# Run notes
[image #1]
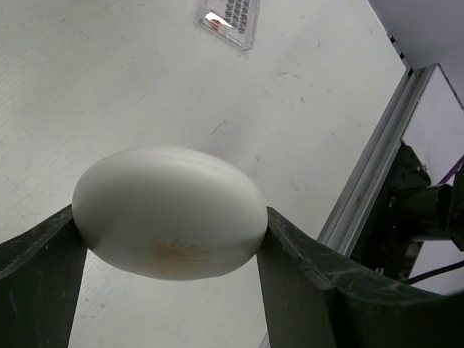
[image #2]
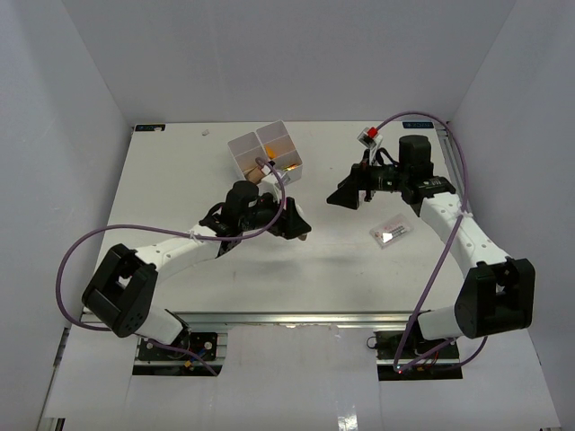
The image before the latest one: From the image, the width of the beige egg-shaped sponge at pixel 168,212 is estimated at 0.053 metres.
